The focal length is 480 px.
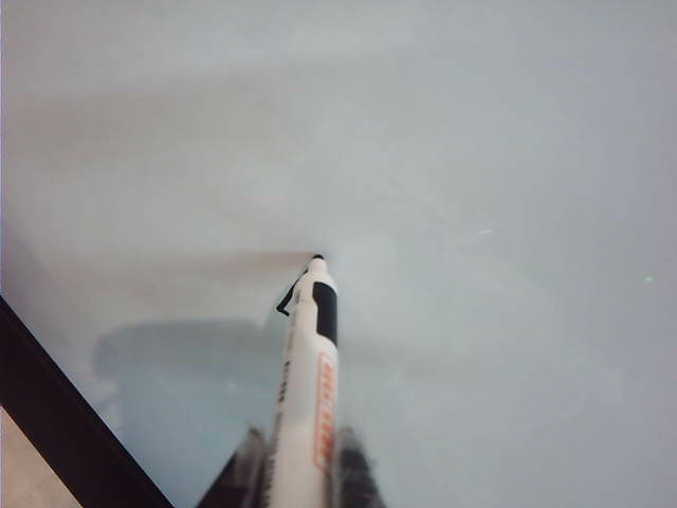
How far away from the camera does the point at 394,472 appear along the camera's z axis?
21.1 cm
